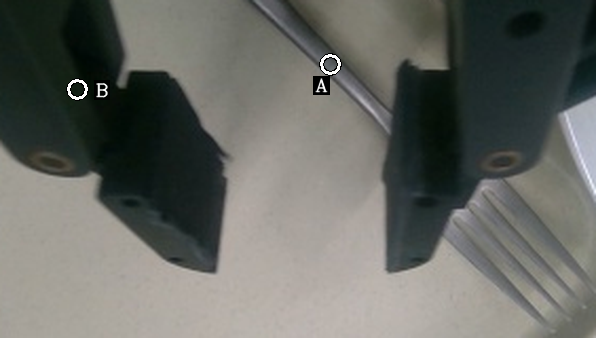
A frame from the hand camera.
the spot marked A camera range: 5 in
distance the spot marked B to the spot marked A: 3 in
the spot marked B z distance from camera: 3 in
